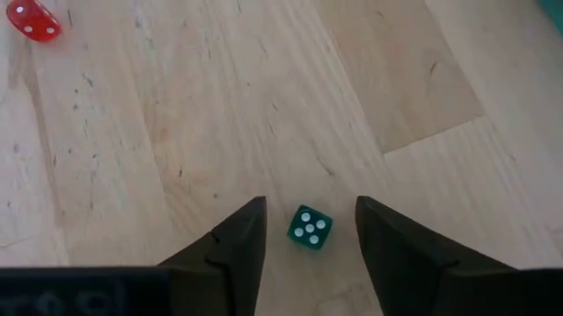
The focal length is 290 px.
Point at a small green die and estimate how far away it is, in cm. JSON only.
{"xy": [311, 223], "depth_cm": 11.0}
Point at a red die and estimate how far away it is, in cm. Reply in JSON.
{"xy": [32, 18], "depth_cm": 13.0}
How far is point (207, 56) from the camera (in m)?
0.130
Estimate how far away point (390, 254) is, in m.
0.078
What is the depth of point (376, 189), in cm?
11.4
